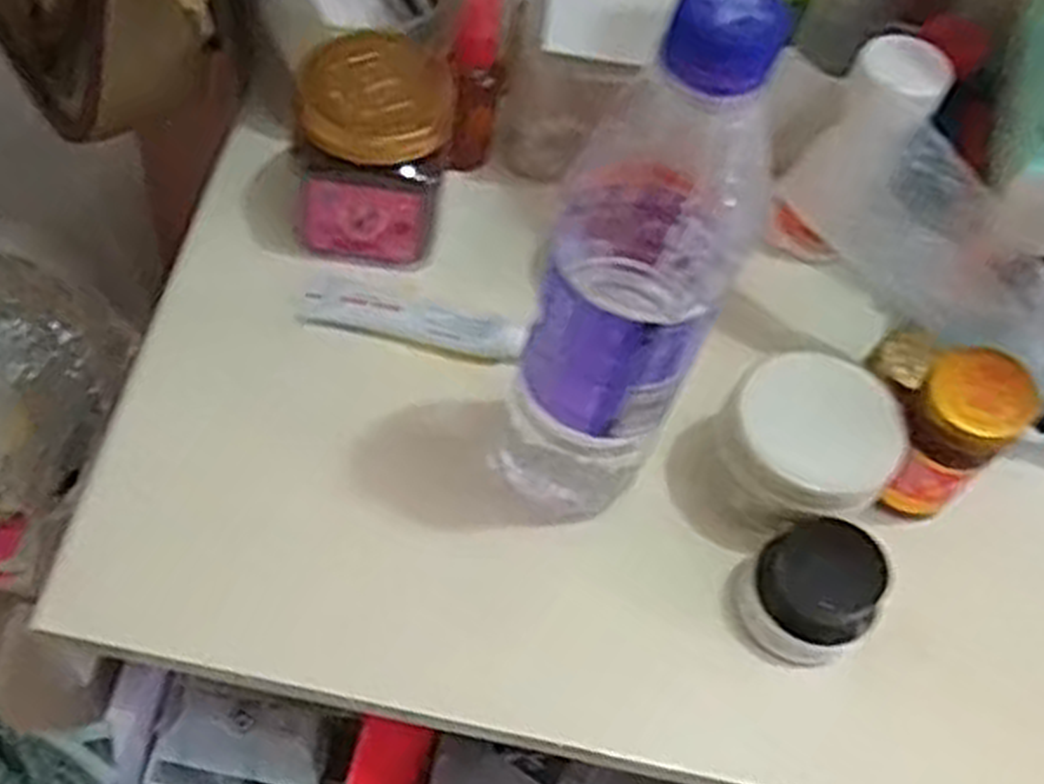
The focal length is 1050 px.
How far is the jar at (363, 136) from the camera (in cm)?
49.3
